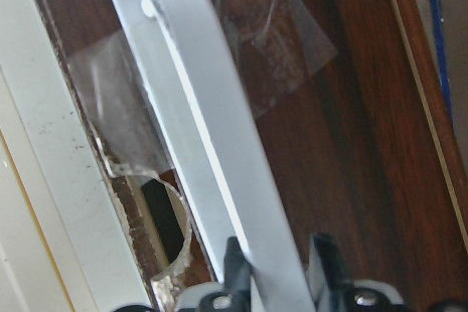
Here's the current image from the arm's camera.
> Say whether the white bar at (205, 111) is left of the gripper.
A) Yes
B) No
A
